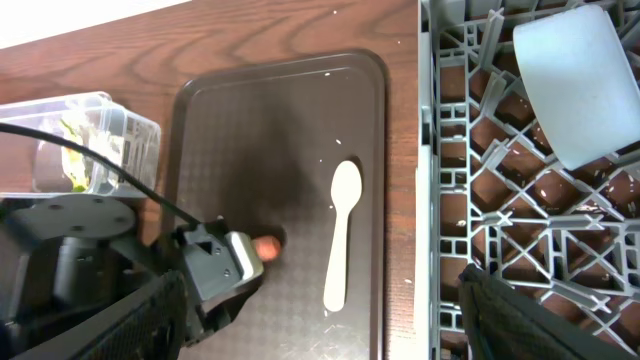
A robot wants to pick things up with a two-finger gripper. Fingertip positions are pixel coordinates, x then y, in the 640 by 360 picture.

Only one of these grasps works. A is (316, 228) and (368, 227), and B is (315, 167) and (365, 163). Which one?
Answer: A

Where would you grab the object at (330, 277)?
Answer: [[325, 231], [358, 234]]

